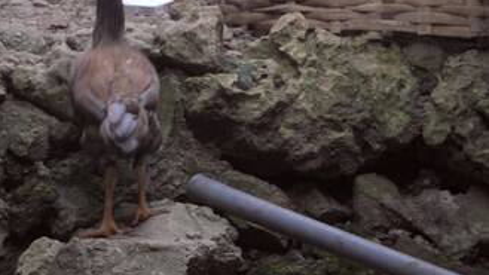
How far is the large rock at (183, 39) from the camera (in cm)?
489.8
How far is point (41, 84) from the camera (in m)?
4.844
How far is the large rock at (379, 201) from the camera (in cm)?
497.3
